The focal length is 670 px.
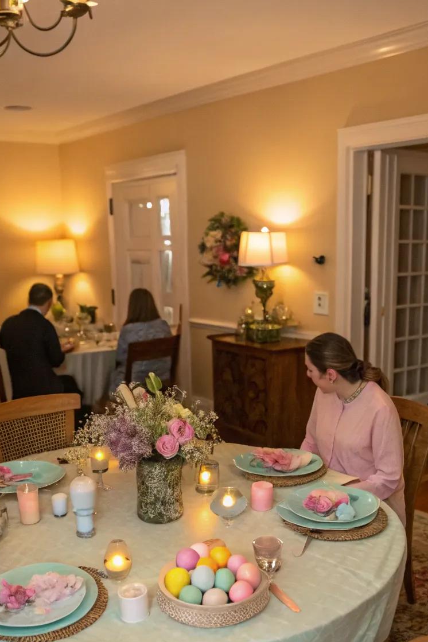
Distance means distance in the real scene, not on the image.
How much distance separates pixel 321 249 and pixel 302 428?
45.6 inches

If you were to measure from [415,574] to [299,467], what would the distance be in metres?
1.16

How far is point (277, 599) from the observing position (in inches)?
57.7

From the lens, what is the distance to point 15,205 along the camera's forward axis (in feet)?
23.1

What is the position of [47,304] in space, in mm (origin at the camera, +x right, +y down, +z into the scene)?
(-1157, -109, 4701)

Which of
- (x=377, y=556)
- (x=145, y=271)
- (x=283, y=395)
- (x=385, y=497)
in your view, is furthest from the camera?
(x=145, y=271)

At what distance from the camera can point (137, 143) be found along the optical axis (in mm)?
5994

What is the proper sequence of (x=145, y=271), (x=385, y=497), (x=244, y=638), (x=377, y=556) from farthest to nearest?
(x=145, y=271) → (x=385, y=497) → (x=377, y=556) → (x=244, y=638)

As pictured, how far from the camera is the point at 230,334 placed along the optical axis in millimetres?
4926

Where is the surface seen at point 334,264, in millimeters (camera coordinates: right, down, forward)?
(760, -354, 4255)

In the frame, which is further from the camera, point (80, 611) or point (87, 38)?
point (87, 38)

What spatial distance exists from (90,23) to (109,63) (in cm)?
84

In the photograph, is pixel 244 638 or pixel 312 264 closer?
pixel 244 638

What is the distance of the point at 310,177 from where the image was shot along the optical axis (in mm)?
4393

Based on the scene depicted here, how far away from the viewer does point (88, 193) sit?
6882 mm

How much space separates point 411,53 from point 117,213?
132 inches

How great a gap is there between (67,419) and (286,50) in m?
2.57

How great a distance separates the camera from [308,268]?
14.6 ft

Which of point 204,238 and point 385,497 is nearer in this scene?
point 385,497

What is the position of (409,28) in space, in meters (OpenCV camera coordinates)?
(1.02, -1.52, 3.61)

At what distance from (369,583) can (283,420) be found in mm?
2742

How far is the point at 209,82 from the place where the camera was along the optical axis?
4.83 metres

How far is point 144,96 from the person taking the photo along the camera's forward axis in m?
5.23
